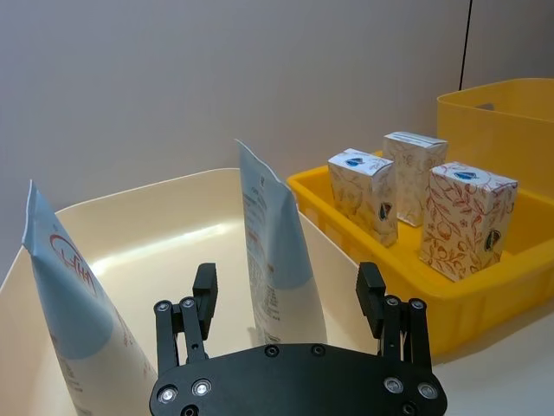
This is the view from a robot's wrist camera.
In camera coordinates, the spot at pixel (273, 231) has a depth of 0.16 metres.
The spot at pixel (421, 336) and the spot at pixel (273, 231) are 0.08 metres apart.
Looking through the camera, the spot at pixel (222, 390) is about 0.11 metres away.
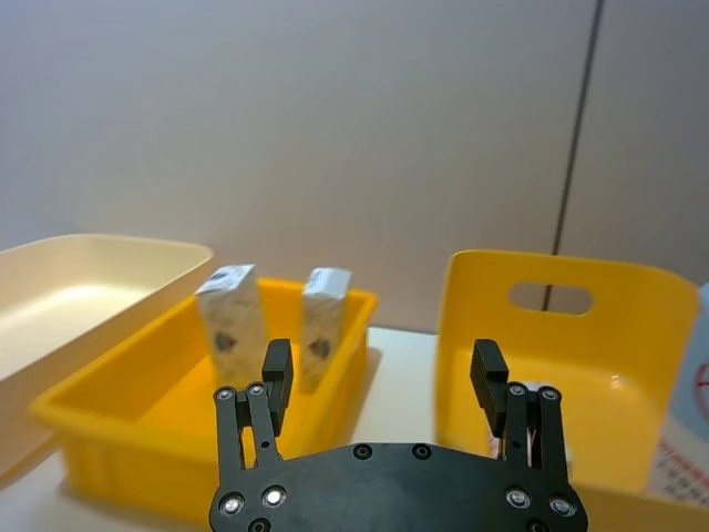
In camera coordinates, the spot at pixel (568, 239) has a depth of 0.45 metres.
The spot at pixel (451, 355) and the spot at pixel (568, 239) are 0.17 metres apart.
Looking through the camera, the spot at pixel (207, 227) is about 0.54 metres away.
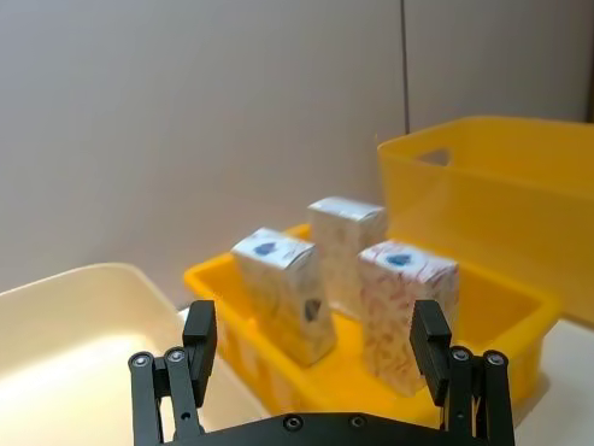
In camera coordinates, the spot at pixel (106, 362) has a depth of 0.41 metres.
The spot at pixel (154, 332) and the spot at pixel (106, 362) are 0.05 metres apart.
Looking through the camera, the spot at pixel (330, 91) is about 0.53 metres away.
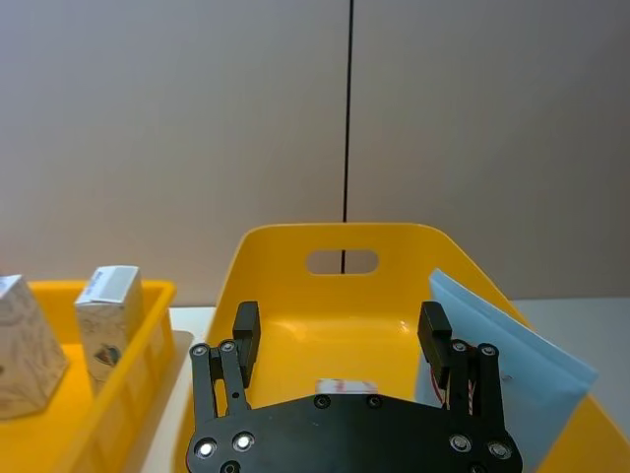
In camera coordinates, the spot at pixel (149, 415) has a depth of 0.32 metres.
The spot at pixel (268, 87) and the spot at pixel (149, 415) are 0.32 metres apart.
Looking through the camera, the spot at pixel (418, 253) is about 0.41 metres away.
